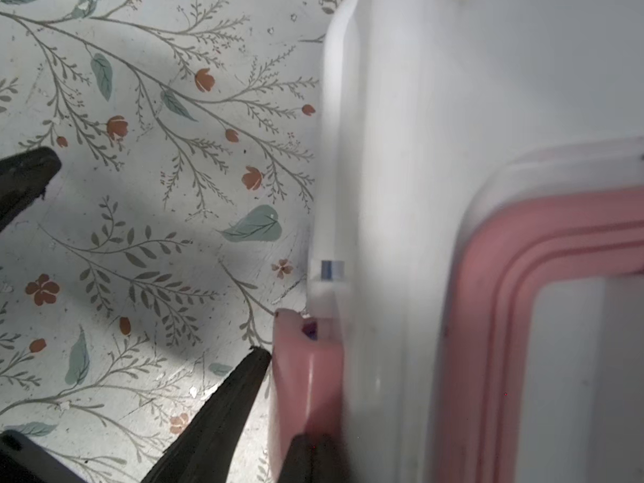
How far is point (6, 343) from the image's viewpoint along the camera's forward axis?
0.637ft

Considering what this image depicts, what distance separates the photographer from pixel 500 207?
0.268 ft

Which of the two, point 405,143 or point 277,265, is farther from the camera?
point 277,265

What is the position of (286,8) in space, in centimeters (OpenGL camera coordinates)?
(-2.0, 11.9, -19.8)

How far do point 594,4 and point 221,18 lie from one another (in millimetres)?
178

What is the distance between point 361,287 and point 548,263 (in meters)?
0.042

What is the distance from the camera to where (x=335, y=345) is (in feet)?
0.310

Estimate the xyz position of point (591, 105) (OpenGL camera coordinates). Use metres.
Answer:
(0.055, 0.026, -0.075)

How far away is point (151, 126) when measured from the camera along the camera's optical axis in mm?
196

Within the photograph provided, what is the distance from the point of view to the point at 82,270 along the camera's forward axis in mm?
196

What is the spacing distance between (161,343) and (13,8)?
18.5cm

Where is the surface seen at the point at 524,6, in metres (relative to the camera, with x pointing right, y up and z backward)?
(0.040, 0.044, -0.074)

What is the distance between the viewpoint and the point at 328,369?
0.093m

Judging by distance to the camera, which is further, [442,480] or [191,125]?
[191,125]

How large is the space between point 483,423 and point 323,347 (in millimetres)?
41

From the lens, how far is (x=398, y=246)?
75 millimetres

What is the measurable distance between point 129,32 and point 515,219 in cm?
21.1

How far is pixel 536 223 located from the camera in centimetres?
8.1

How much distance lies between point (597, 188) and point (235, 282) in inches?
6.51

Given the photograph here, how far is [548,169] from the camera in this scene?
0.263 feet
